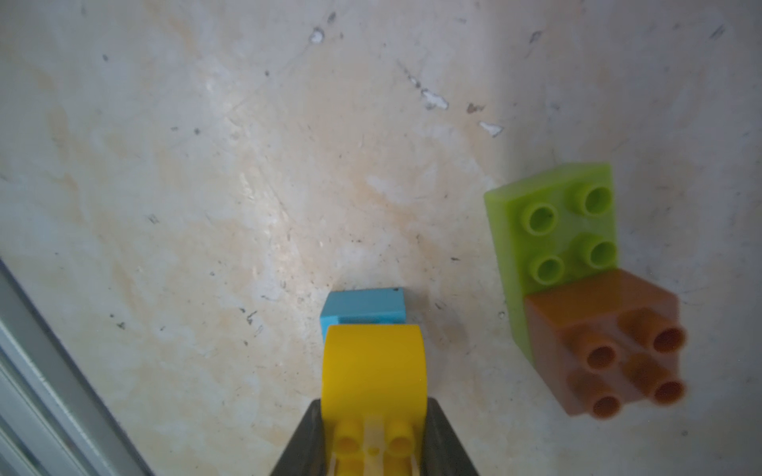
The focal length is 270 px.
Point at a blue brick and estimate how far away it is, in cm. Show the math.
Pixel: (369, 306)
Opposite edges: (319, 318), (403, 300)
Apparent size = √((403 - 319)² + (318 - 300)²) = 86 px
Actual size ≈ 3.2 cm
Distance from the camera = focal length × actual size / apparent size = 270 × 3.2 / 86 = 10.0 cm
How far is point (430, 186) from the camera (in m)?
0.100
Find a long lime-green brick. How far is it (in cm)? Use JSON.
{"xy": [559, 187], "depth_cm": 8.1}
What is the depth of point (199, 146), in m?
0.100
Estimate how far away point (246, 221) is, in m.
0.107
